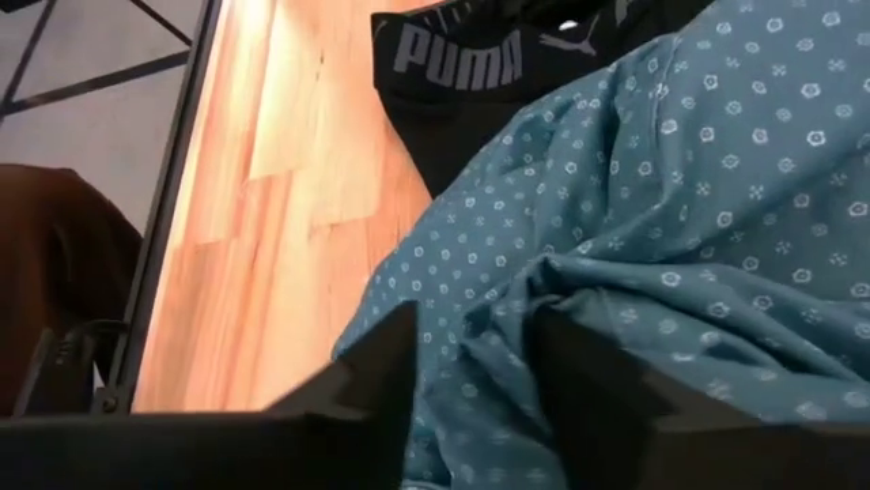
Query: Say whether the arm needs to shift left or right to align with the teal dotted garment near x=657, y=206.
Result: Right, that's it.
